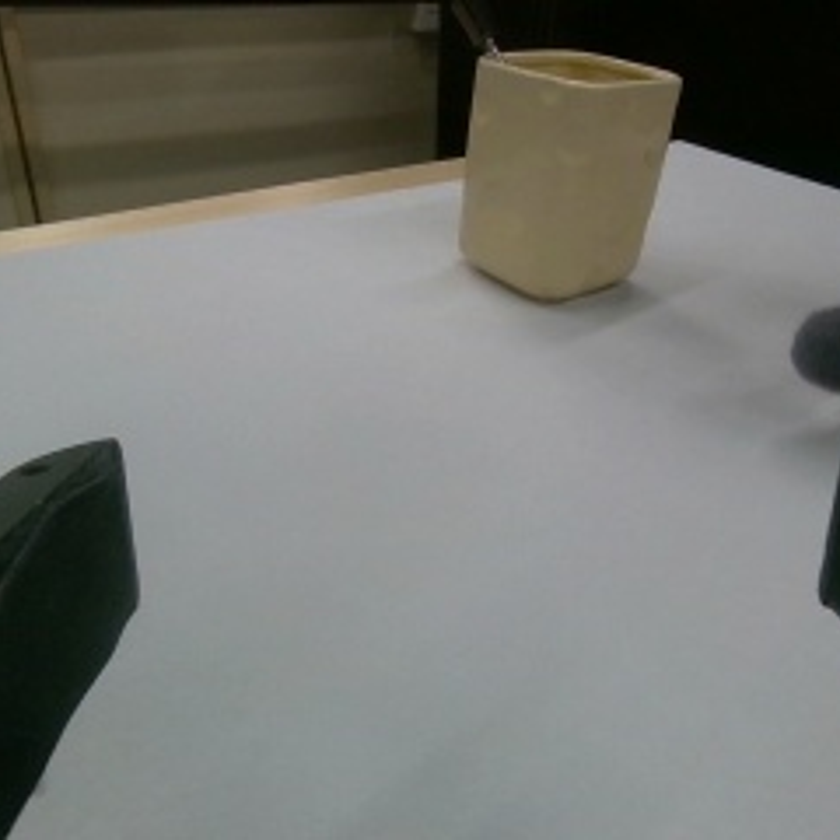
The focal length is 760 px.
Q1. Would a 9.2in slot accommodate the cup widthwise?
A1. Yes.

Q2. Report the depth value at the cup. Reply in plain English.
A2. The cup sits about 13.9in away.

